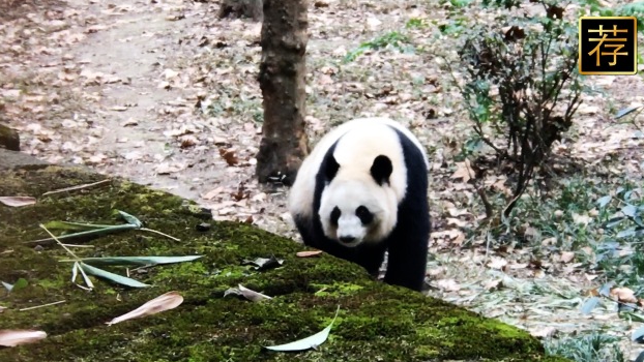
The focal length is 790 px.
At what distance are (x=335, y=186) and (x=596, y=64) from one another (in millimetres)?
3039

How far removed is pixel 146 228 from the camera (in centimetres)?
244

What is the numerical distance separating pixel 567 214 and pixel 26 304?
515cm

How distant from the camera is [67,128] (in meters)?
9.37

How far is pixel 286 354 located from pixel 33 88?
9.95 metres

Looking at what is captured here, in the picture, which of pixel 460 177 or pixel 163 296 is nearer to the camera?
pixel 163 296

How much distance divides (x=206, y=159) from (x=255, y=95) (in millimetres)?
1794

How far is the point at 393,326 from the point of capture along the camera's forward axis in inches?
69.0

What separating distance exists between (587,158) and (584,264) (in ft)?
6.54

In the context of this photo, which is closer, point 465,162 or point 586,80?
point 465,162

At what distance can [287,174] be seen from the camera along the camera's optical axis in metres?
7.48

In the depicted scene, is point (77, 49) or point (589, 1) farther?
point (77, 49)

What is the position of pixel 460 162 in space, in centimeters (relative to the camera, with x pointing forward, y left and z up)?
(737, -129, 17)

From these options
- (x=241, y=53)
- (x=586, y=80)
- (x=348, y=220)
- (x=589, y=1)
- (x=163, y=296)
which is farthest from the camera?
(x=241, y=53)

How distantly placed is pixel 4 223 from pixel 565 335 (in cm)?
311

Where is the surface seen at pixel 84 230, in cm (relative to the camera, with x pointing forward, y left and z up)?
(240, 72, -15)

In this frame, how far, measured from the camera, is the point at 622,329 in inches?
174

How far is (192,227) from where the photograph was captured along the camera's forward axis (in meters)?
2.48

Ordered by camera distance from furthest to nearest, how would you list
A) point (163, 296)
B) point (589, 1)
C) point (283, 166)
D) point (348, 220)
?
1. point (283, 166)
2. point (589, 1)
3. point (348, 220)
4. point (163, 296)

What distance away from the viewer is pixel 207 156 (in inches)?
334

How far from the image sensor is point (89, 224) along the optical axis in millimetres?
2418

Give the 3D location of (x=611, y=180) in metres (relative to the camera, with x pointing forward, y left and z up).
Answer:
(6.88, -2.52, 0.00)

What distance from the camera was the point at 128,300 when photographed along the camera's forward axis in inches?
76.9
